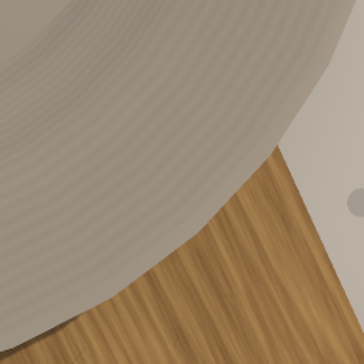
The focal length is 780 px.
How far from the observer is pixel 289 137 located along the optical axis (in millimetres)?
173

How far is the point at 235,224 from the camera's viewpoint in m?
0.173

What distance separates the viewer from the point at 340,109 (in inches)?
6.77

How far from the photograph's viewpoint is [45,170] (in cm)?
16.6
